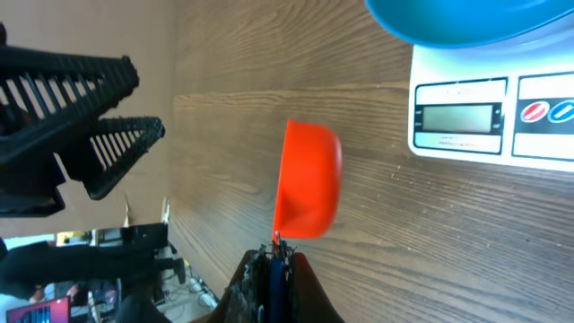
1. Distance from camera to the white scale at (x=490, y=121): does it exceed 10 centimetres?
Yes.
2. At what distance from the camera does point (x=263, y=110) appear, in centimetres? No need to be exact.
About 47 centimetres.
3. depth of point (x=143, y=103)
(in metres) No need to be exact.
About 0.76 metres.
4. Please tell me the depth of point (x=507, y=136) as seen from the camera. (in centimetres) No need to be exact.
About 21 centimetres.
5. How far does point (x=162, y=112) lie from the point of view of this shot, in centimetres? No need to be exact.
About 79 centimetres.
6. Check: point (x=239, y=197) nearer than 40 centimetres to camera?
No.
